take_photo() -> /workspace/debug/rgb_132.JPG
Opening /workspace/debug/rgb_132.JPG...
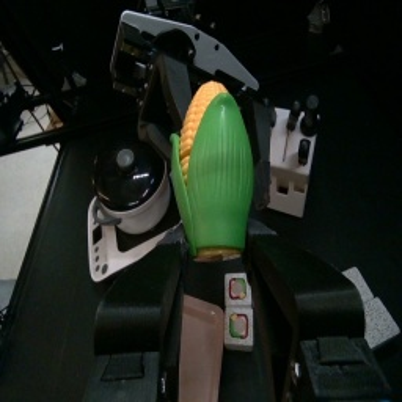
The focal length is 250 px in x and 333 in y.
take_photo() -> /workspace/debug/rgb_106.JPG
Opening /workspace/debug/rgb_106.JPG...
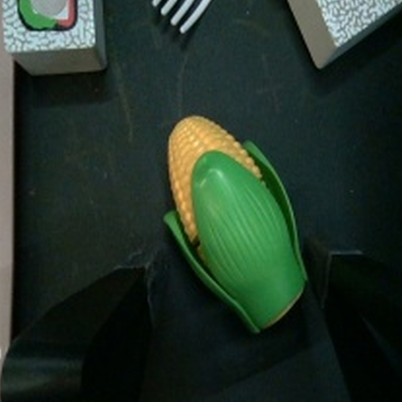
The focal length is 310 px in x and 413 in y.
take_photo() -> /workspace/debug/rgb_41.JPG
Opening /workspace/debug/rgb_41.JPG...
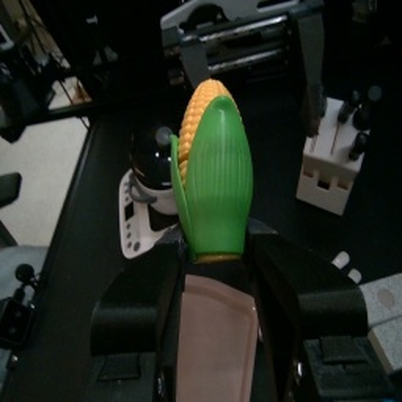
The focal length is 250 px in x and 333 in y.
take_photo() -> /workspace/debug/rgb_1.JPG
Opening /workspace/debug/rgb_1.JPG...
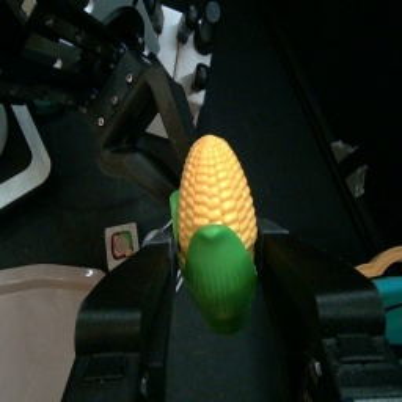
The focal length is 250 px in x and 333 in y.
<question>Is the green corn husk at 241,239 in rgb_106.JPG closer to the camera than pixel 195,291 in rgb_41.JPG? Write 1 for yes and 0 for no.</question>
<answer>1</answer>
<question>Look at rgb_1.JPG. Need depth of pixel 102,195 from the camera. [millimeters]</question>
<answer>320mm</answer>
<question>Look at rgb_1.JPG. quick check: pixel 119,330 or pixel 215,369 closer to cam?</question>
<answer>pixel 119,330</answer>
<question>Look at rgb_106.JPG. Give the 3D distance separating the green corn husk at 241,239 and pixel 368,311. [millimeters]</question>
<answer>46mm</answer>
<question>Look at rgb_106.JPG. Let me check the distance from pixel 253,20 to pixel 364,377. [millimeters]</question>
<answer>137mm</answer>
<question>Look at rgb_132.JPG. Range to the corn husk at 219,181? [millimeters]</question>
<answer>111mm</answer>
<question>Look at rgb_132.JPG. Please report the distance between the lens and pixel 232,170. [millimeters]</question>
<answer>111mm</answer>
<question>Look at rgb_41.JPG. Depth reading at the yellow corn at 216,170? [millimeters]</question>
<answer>111mm</answer>
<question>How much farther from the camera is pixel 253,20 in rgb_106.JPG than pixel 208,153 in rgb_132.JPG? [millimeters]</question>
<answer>52mm</answer>
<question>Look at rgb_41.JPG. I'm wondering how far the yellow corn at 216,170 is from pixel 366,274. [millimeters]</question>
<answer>336mm</answer>
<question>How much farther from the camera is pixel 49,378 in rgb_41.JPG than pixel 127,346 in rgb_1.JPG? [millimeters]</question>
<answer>270mm</answer>
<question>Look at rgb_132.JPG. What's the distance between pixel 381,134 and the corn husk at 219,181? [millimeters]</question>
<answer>525mm</answer>
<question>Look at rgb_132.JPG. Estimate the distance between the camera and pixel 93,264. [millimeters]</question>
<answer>396mm</answer>
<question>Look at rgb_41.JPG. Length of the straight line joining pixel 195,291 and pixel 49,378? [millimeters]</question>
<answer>222mm</answer>
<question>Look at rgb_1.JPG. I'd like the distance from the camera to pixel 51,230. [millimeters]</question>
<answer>293mm</answer>
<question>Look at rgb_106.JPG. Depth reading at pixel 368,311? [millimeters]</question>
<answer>91mm</answer>
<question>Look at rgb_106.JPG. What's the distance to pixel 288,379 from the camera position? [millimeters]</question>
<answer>151mm</answer>
